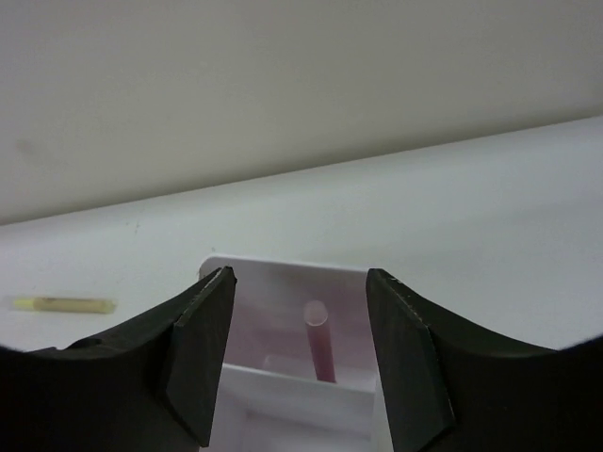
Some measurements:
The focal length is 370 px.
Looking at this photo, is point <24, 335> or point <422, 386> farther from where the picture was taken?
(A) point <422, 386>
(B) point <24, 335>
B

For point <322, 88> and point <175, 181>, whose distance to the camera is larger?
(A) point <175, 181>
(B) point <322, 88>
A

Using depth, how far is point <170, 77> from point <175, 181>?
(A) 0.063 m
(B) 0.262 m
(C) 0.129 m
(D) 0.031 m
C

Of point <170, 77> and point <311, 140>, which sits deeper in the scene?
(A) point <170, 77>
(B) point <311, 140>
B

